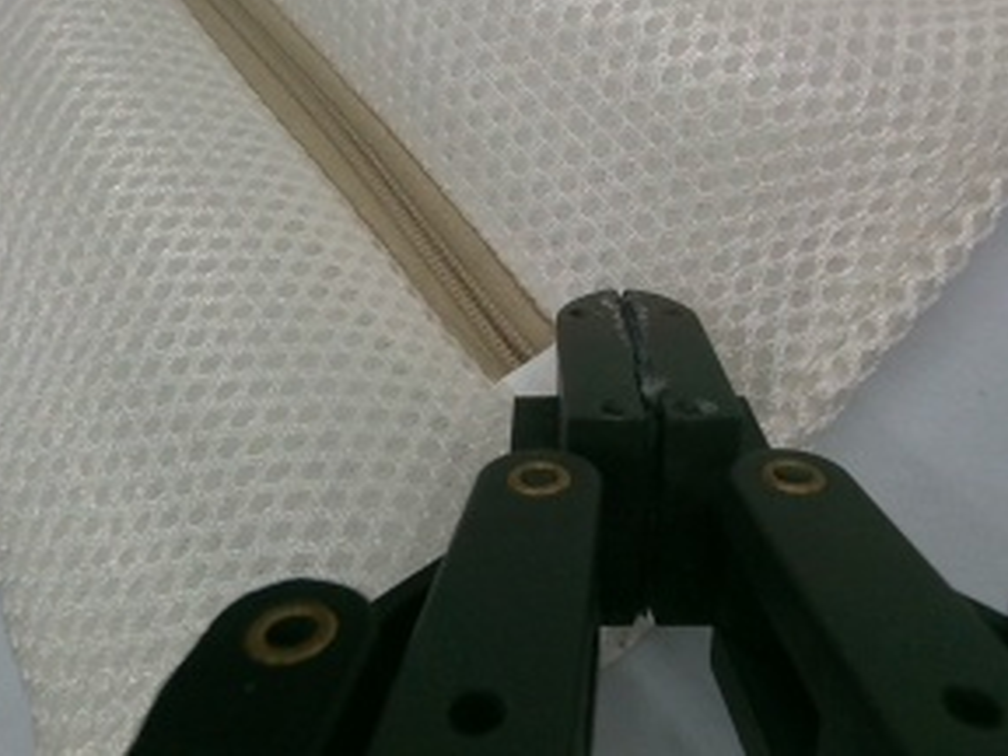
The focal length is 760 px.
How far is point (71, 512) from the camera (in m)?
0.09
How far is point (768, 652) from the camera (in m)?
0.07
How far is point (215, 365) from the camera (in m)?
0.10
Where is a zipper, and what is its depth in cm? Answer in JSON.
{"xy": [344, 162], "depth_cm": 12.2}
